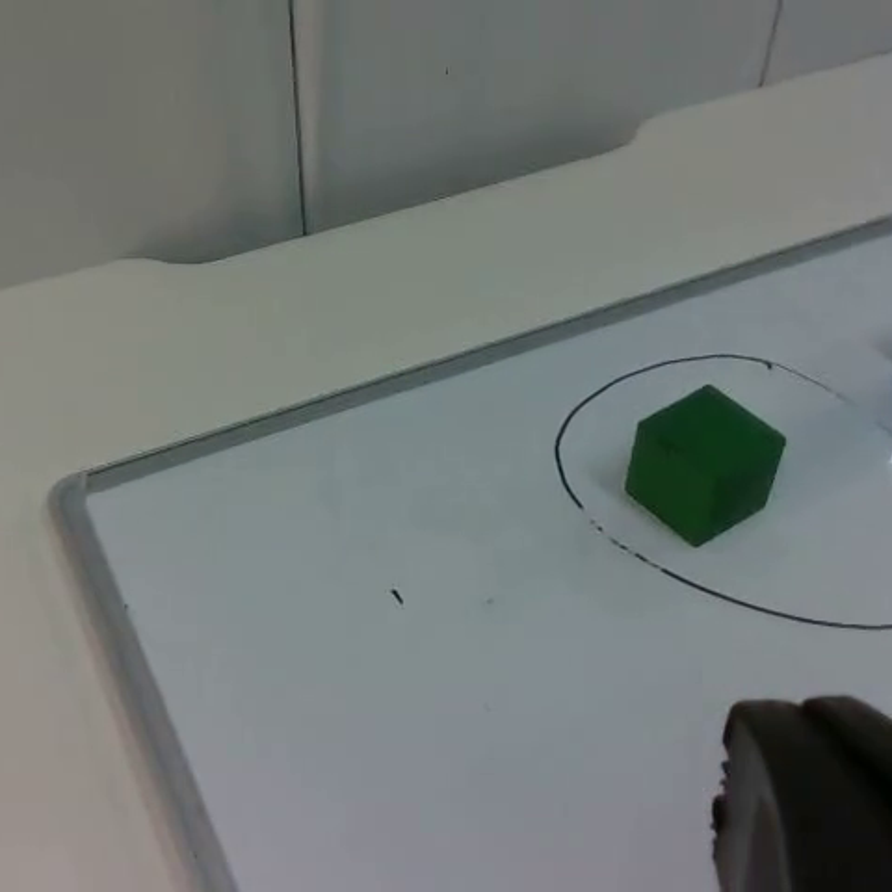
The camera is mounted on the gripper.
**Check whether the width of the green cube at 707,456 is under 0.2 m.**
yes

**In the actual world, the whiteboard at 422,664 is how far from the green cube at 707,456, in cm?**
16.6 cm

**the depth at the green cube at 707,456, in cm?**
53.7 cm

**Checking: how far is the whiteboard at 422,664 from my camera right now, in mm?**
517 mm

